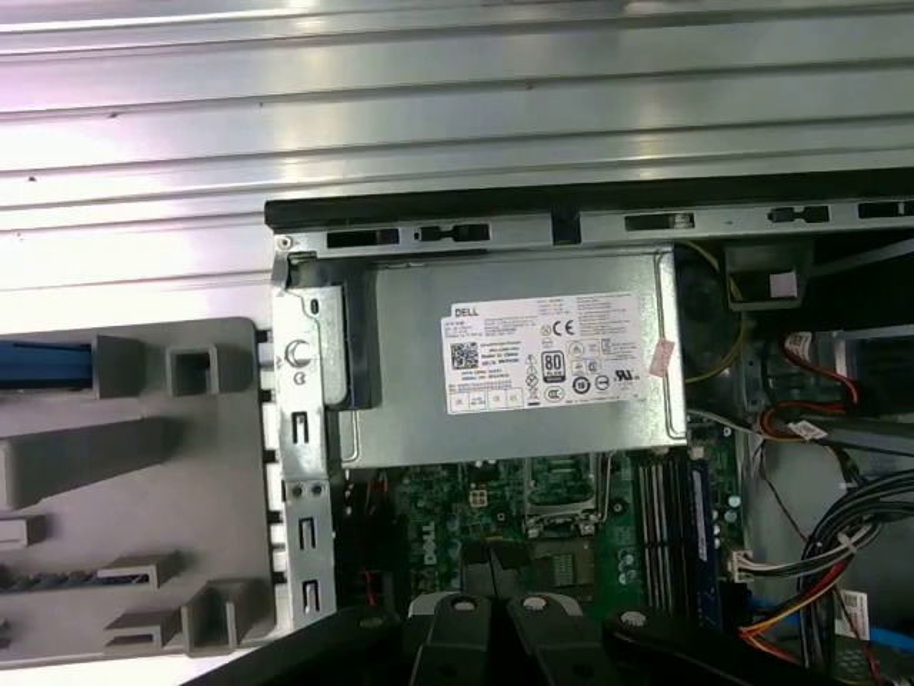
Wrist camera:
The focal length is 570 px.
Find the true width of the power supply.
Roughly 3.1 in.
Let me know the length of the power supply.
It comes to about 4.5 in.
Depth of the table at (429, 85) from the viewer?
It's about 15.2 in away.
